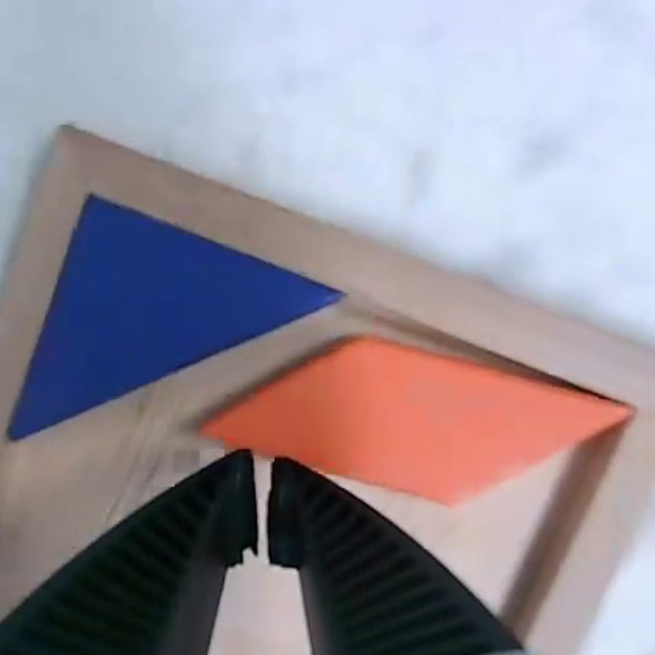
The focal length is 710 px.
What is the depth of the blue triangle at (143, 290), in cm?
14.0
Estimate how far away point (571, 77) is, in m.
0.136
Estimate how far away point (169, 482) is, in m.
0.149
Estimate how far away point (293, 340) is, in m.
0.143
